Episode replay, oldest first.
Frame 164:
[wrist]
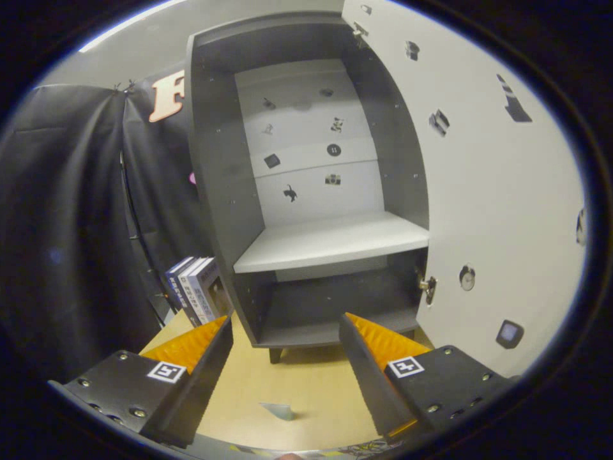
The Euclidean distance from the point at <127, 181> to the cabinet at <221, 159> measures 653 millimeters.
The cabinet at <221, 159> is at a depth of 337 millimeters.
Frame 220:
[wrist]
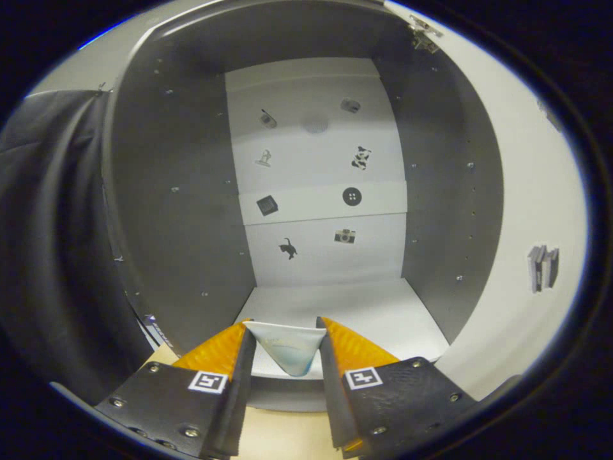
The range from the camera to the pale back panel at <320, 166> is 409 millimeters.
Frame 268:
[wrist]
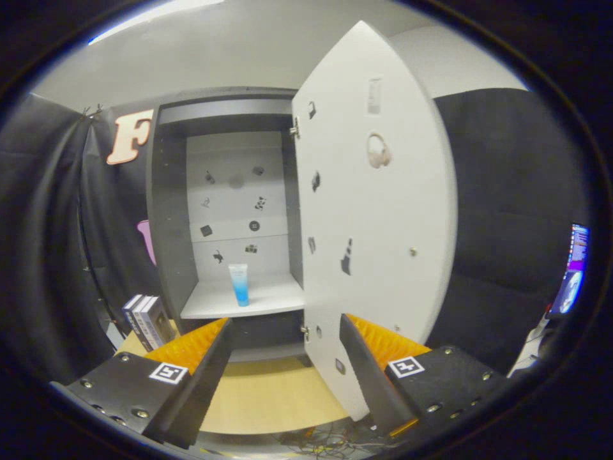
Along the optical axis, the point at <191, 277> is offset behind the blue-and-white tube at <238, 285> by 100 millimeters.
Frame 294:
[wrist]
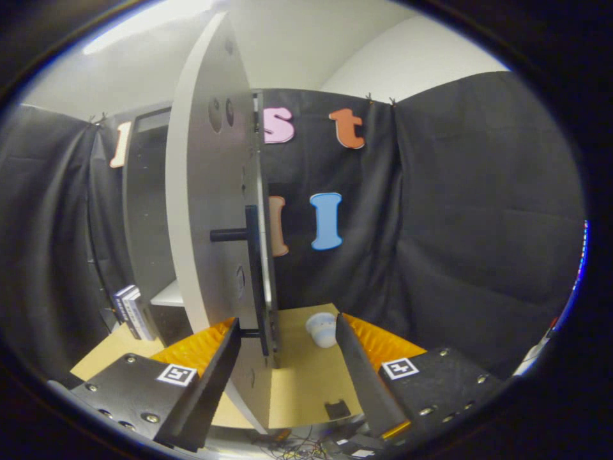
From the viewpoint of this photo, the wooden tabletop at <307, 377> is 488 millimeters away.
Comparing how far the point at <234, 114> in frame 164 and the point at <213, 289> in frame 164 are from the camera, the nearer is the point at <234, 114> in frame 164.
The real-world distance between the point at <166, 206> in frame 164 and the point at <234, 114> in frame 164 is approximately 472 millimeters.
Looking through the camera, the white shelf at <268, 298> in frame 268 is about 549 millimeters away.
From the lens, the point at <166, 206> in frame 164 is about 656 millimeters away.
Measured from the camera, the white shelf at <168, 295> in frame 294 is 499 millimeters away.
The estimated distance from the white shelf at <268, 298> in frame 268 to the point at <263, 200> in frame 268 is 403 millimeters.
